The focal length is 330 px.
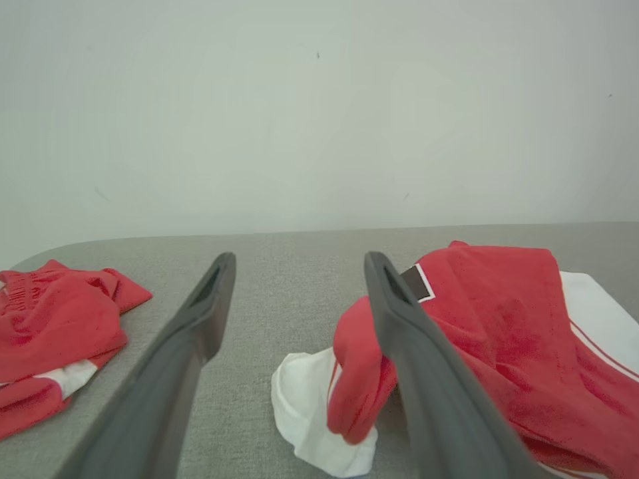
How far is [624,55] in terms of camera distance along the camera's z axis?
57.6 centimetres

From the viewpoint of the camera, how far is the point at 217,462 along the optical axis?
7.10 inches

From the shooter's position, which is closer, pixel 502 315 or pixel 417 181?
pixel 502 315

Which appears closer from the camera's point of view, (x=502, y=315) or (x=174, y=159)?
(x=502, y=315)

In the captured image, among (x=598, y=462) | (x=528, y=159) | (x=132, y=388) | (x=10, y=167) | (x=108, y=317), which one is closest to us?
(x=132, y=388)

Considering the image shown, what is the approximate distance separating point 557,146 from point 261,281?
63.1 centimetres

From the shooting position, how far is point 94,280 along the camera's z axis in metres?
0.26

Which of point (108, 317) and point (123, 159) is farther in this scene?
point (123, 159)

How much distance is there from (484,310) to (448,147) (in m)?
0.45

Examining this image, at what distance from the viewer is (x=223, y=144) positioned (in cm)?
52.8

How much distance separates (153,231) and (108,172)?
0.12m

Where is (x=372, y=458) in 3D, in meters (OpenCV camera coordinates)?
(0.029, 0.124, 0.188)

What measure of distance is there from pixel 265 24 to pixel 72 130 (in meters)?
0.35

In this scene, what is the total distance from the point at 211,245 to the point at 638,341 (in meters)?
0.42

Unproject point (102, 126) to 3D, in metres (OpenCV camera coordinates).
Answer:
(-0.346, -0.181, 0.485)

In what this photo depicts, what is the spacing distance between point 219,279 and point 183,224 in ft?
1.73

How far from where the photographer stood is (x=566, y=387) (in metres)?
0.20

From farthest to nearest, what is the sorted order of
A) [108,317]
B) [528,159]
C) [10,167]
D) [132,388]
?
[528,159], [10,167], [108,317], [132,388]

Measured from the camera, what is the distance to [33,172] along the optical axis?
49.3cm

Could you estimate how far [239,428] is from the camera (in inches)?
7.74

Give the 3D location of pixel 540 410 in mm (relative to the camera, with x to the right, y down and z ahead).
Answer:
(119, 92, 183)

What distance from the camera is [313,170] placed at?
573 millimetres

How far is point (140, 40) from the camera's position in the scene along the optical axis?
1.472 ft
